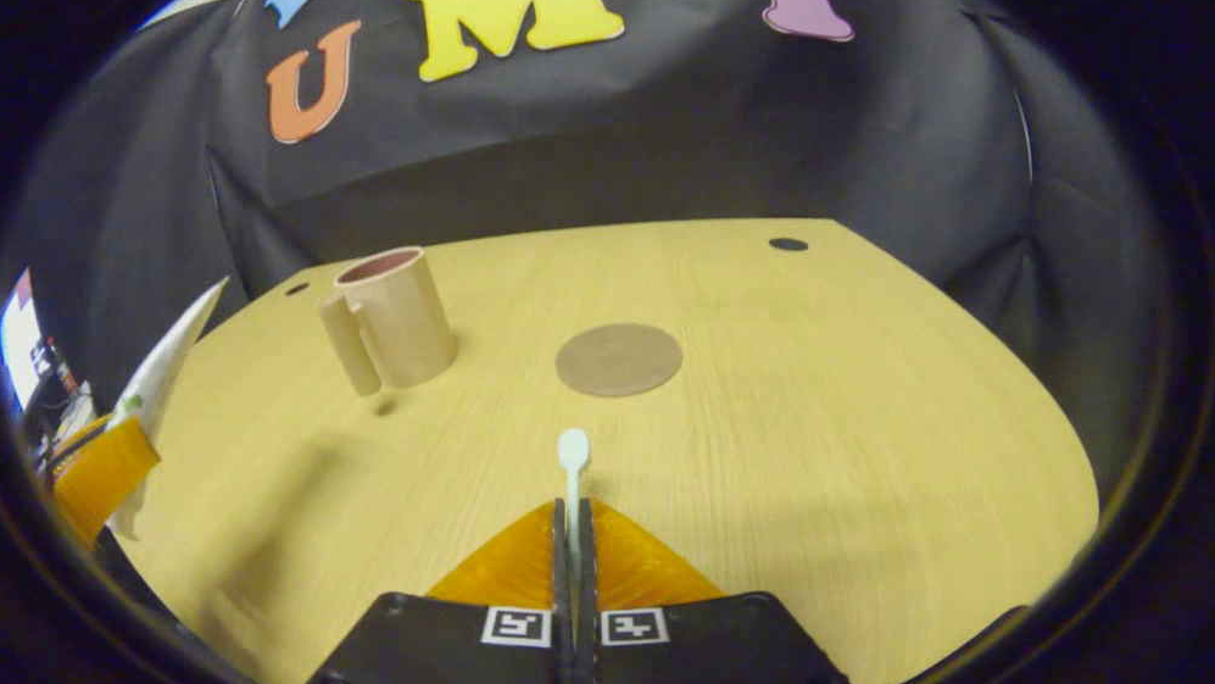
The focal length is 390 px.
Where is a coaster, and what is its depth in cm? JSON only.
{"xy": [620, 357], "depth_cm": 28.9}
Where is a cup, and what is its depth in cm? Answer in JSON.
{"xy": [390, 316], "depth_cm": 26.1}
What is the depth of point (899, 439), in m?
0.167
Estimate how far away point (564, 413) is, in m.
0.242
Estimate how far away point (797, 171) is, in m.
0.499
